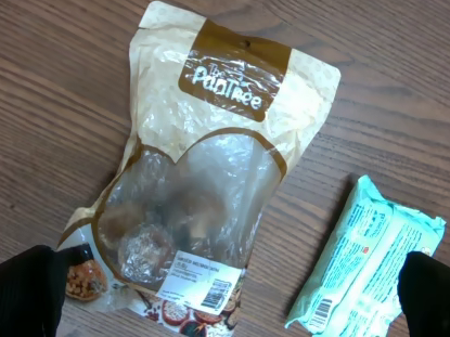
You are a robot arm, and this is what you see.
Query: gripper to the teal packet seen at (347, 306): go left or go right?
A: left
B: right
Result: B: right
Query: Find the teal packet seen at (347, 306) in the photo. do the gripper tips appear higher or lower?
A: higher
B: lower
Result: A: higher
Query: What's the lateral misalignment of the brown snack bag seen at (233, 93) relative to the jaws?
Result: 0.4 cm to the right
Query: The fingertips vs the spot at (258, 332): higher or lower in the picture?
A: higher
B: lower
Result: A: higher
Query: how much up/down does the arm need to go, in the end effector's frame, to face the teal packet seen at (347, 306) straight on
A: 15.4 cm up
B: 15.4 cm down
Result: B: 15.4 cm down
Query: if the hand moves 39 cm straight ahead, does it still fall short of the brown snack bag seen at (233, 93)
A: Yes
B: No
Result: B: No
